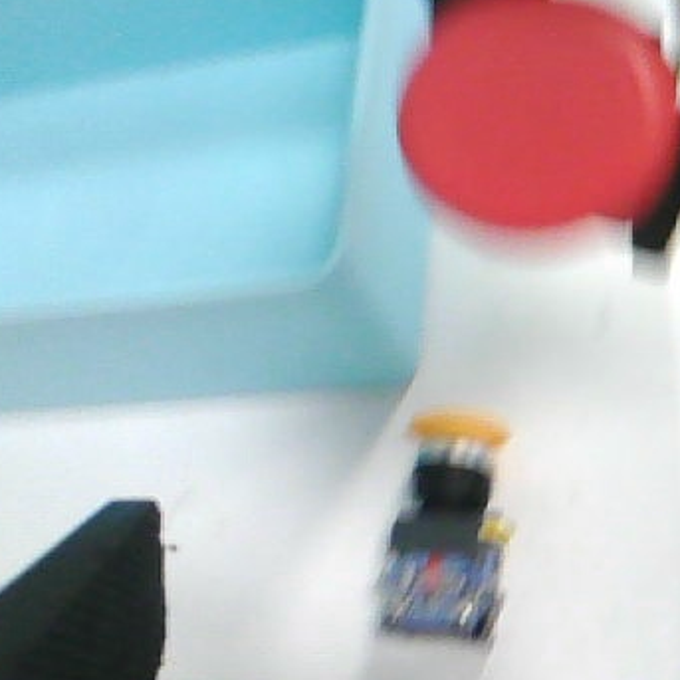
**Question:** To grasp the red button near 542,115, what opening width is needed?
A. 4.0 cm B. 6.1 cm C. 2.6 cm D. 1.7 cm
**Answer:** A

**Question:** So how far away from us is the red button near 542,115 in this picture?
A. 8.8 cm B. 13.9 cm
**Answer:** B

